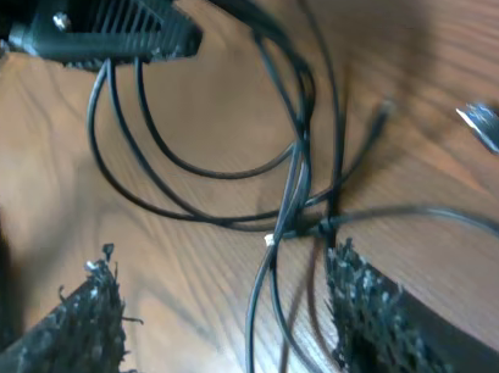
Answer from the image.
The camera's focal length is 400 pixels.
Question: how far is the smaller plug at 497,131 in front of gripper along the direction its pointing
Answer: 12.9 centimetres

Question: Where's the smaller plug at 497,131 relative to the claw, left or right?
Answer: right

